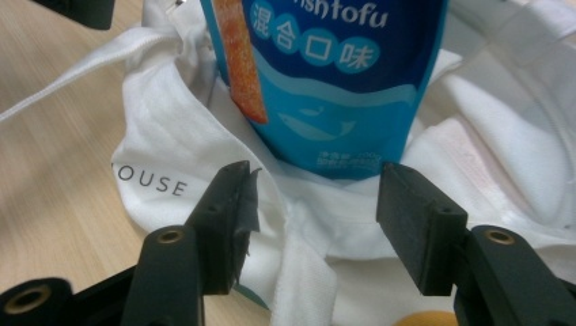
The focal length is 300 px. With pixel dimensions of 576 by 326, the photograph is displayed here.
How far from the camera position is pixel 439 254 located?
0.231 feet

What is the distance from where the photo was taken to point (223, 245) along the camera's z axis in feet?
0.23

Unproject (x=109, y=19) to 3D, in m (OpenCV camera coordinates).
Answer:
(-0.110, -0.088, 0.180)

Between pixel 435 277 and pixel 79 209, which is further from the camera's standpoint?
pixel 79 209

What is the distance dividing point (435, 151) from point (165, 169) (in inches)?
6.77

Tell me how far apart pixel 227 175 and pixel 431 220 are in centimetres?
5.7

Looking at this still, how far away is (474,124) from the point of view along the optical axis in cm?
21.4

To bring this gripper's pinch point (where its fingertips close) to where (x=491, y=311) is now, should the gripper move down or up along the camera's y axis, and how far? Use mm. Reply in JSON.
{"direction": "down", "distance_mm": 21}

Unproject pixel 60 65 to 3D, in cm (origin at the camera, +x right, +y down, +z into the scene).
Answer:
(-21.5, -9.2, 27.7)

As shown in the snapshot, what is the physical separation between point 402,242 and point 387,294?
0.10 meters

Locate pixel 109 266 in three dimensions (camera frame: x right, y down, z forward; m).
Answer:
(-0.107, 0.062, 0.175)

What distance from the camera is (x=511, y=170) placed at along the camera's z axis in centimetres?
19.3

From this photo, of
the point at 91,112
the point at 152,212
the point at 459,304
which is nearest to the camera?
the point at 459,304

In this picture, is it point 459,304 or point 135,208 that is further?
point 135,208

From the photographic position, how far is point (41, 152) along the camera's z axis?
22.2 centimetres

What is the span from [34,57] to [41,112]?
82 mm

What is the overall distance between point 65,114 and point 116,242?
0.13 metres

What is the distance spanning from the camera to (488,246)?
0.204ft

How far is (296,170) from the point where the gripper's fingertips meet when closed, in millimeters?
71

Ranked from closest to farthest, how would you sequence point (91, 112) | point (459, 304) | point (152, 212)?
point (459, 304) < point (152, 212) < point (91, 112)

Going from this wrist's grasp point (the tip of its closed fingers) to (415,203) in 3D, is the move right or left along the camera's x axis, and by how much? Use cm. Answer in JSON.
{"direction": "right", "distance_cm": 2.5}

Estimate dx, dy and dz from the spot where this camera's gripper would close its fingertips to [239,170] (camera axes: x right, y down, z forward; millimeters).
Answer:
(-24, -4, -20)

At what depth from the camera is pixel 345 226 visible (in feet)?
0.54

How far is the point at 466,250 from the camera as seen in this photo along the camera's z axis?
0.07m

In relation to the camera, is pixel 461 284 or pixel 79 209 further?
pixel 79 209

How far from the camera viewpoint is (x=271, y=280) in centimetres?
15.8

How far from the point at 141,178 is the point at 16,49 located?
24.8cm
